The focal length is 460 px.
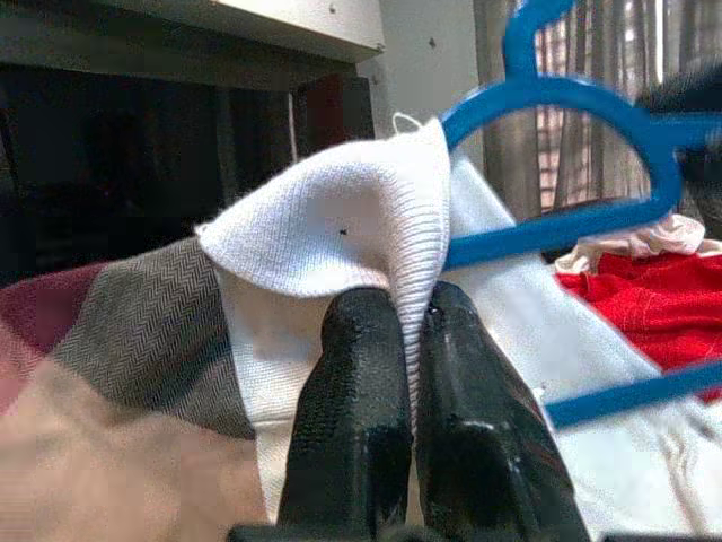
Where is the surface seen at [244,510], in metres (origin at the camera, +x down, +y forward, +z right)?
(0.058, 0.107, -0.027)

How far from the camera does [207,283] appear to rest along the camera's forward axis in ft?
0.33

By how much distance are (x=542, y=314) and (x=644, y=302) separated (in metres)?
0.38

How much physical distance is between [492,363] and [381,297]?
24 millimetres

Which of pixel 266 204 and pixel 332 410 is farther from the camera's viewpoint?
pixel 266 204

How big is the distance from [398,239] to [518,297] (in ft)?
0.17

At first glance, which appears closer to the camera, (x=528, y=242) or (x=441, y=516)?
(x=441, y=516)

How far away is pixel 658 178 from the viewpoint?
0.393 ft

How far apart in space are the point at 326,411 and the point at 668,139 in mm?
115

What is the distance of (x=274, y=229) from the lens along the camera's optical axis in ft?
0.30

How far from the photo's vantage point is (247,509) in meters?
0.11

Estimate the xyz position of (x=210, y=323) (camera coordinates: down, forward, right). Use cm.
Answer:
(1.4, 10.6, -3.5)

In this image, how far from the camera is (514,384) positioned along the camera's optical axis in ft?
0.22

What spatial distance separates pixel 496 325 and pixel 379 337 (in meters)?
0.06

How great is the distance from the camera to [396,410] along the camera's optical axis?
0.06 metres

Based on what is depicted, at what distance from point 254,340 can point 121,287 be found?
0.107ft

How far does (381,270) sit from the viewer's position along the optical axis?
9.3 centimetres

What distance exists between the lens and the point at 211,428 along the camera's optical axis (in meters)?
0.11

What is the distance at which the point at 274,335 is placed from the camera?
0.11 m

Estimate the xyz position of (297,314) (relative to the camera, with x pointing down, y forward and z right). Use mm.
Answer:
(11, 104, -14)

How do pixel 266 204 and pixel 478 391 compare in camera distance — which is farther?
pixel 266 204
